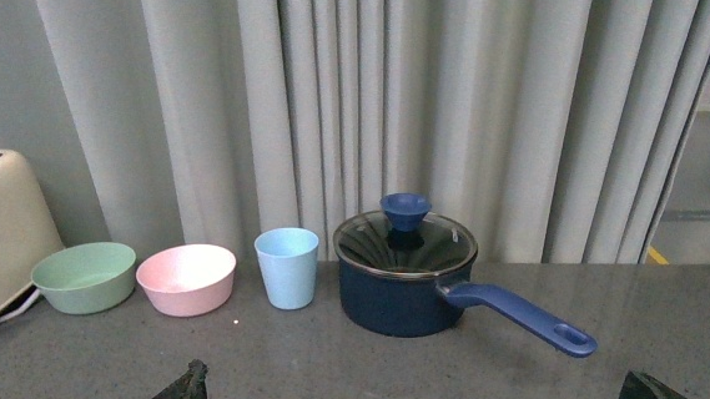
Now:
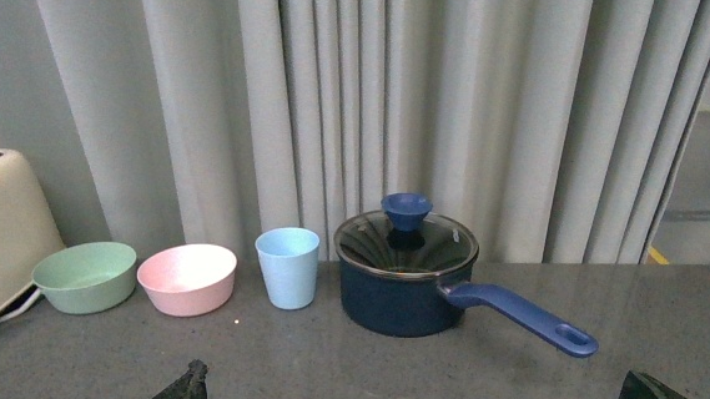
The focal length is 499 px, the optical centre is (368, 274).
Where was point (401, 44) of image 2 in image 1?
[399, 44]
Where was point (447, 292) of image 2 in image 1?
[446, 292]
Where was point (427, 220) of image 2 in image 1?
[426, 220]
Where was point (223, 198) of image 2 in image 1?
[223, 199]
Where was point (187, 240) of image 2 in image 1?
[187, 240]
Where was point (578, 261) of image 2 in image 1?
[577, 261]
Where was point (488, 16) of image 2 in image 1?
[487, 17]
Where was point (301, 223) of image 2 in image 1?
[300, 224]
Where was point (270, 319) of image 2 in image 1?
[269, 320]
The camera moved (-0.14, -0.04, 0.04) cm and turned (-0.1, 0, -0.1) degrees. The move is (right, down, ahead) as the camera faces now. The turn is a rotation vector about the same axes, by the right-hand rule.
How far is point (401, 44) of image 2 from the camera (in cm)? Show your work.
Same point in image 1: (399, 44)
Lens distortion: small
Without the rotation = (399, 44) rotated by (0.1, 0, 0.1) degrees = (399, 43)
Parallax in x = 399 - 401 = -2 px, too small to triangulate
Depth by eye ≈ 56.8 cm
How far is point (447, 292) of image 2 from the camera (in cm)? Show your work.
Same point in image 1: (446, 292)
Lens distortion: small
Without the rotation = (446, 292) rotated by (0.1, 0, 0.1) degrees = (446, 291)
Parallax in x = 446 - 447 = -1 px, too small to triangulate
Depth by eye ≈ 52.3 cm
